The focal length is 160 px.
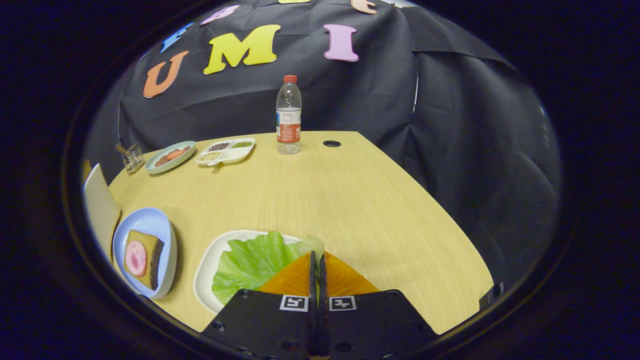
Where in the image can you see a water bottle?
(289, 116)

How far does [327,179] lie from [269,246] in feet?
0.659

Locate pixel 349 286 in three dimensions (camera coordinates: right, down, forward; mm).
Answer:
(16, 76, 82)

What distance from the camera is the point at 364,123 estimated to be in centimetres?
76.8

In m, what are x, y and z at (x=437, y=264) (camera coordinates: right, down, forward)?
(0.161, 0.132, 0.158)

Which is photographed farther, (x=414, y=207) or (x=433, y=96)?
(x=433, y=96)

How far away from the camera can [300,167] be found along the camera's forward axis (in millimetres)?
367

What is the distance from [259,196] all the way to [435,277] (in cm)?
32.2

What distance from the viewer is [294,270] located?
103 millimetres

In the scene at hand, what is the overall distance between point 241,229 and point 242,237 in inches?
1.14

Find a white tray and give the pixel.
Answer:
(207, 273)

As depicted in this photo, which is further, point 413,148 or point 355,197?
point 413,148

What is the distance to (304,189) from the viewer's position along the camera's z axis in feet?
0.983

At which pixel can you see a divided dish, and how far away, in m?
(226,151), 0.394 m

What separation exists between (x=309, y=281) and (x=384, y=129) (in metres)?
0.892

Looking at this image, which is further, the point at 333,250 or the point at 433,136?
the point at 433,136

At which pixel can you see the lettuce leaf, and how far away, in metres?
(250, 265), 0.140 metres

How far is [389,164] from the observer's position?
411 mm

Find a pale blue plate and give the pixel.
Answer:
(165, 235)

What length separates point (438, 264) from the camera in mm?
156

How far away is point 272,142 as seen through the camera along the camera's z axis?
0.496 meters

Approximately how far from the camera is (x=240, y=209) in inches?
9.34
